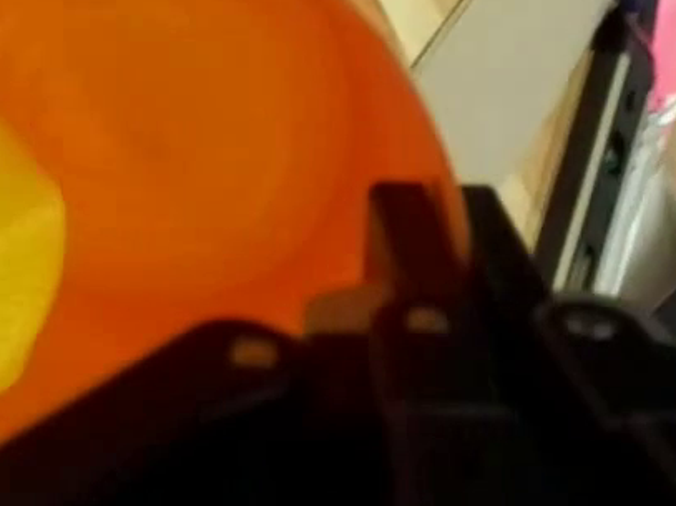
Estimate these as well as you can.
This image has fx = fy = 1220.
Q1. Work out whether the spot at (424, 223) or the spot at (127, 297) is the more distant one.
A1. The spot at (127, 297).

Q2. How far from the camera would you say the spot at (522, 73) is?
A2. 495 millimetres.

Q3. Compute the norm of the vector from the spot at (171, 87) to the spot at (163, 184).
A3. 18 millimetres.

Q4. The spot at (185, 365) is how far from the camera?
A4. 117 millimetres.

Q5. Has the spot at (163, 184) got more than 100 millimetres of space between it and the camera? Answer yes or no.
A5. Yes.

Q6. How far is the spot at (171, 87) from where the picture was taken?
A6. 184 millimetres.

